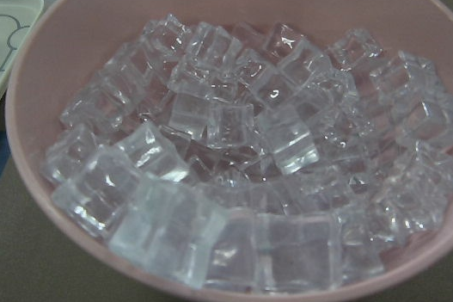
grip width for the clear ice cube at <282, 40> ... 2cm.
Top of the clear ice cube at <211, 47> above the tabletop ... 6cm.
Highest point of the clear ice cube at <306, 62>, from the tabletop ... 6cm.
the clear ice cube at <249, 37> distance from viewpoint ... 25cm.
